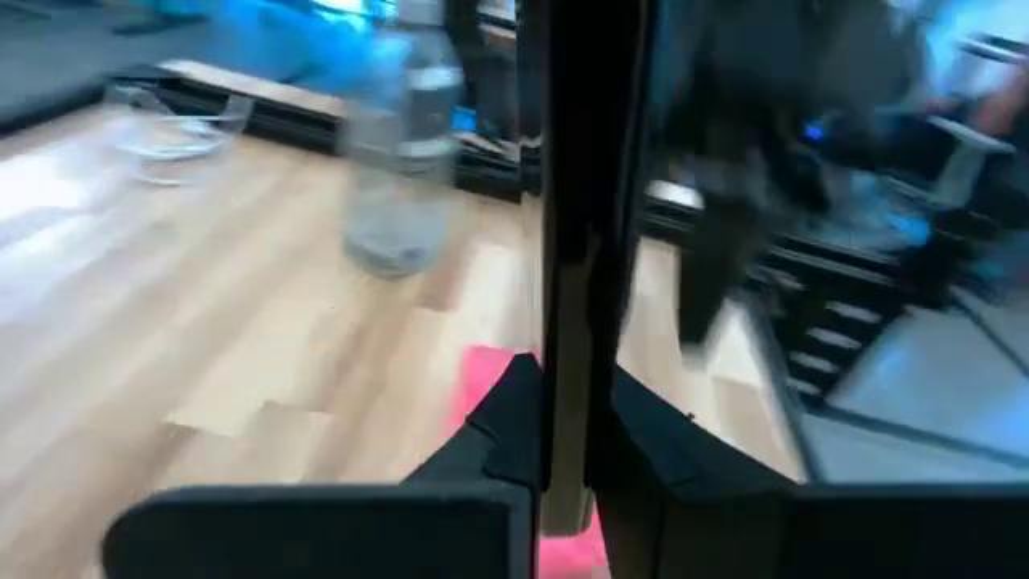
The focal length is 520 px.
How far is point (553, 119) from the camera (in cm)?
6.2
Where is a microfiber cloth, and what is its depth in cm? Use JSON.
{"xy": [573, 555], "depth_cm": 26.0}
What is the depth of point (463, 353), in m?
0.39
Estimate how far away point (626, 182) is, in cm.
6.6
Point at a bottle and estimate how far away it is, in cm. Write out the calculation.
Pixel: (402, 143)
Edges: (344, 135), (456, 140)
Apparent span = √((456 - 344)² + (140 - 135)²) = 112 px
Real span ≈ 8.6 cm
Depth = focal length · real span / apparent span = 520 · 8.6 / 112 = 39.9 cm
